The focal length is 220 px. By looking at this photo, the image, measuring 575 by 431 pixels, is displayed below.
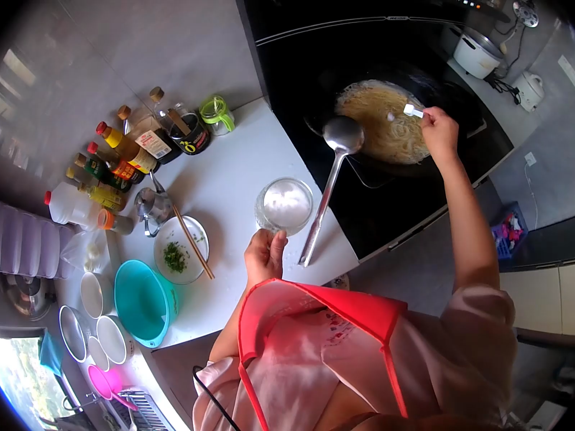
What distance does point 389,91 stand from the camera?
19.99 inches

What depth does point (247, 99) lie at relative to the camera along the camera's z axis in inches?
25.22

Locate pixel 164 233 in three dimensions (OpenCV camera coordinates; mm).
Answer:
(-354, 53, 563)

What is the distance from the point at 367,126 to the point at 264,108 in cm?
33.9

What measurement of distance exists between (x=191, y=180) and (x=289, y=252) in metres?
0.360

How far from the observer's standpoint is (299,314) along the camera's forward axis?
410 mm

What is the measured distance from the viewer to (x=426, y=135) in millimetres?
312

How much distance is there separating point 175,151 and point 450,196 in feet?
2.398

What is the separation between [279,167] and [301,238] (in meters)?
0.205

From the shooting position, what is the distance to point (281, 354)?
25.6 centimetres

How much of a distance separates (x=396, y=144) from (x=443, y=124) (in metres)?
0.191

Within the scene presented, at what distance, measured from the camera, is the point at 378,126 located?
0.488 m

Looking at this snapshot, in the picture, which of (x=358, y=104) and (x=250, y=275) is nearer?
(x=250, y=275)

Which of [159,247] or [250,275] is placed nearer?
[250,275]

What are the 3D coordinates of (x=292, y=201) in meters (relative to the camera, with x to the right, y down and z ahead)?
(0.009, -0.025, 0.389)

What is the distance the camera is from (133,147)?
1.730 feet

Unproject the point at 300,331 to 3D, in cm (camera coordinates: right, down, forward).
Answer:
(1.9, 17.5, 30.0)

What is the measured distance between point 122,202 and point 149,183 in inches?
5.66

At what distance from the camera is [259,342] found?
37.8 centimetres

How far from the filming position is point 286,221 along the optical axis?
40.0 cm
